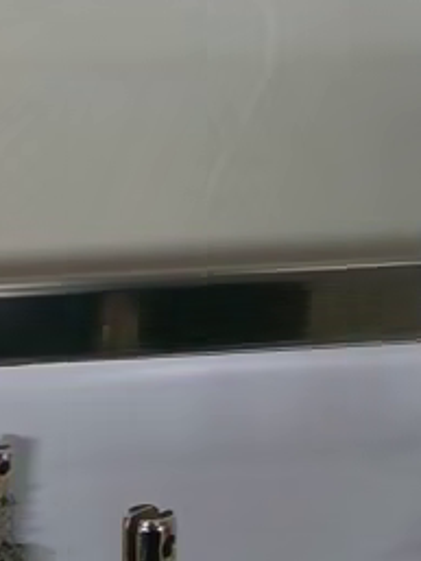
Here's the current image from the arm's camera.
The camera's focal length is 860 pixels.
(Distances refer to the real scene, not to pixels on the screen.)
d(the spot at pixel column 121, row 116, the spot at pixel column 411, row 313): 5.7cm.
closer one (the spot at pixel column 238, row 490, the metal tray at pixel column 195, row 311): The metal tray at pixel column 195, row 311.
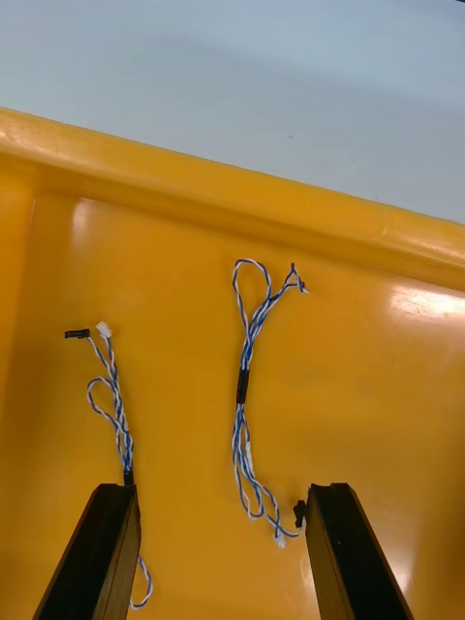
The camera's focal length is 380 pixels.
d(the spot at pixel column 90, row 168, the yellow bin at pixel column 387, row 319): 16.2cm.
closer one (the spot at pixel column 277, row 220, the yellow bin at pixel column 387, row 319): The spot at pixel column 277, row 220.
